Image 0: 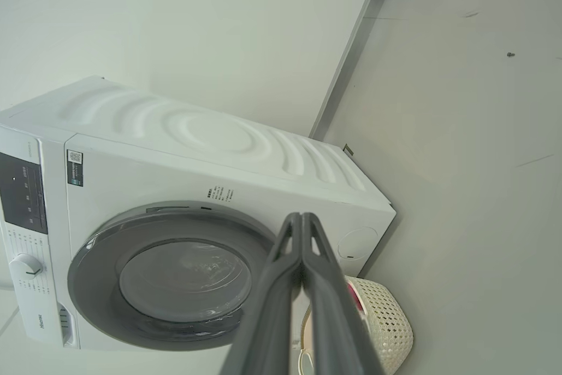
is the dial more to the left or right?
left
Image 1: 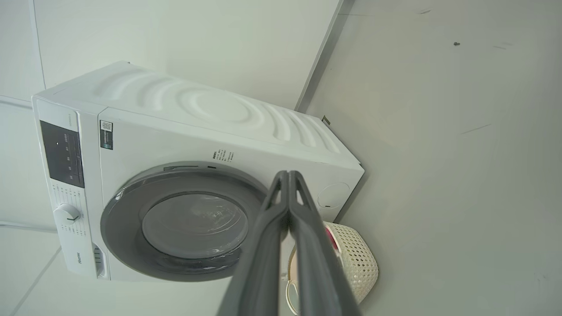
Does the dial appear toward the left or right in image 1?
left
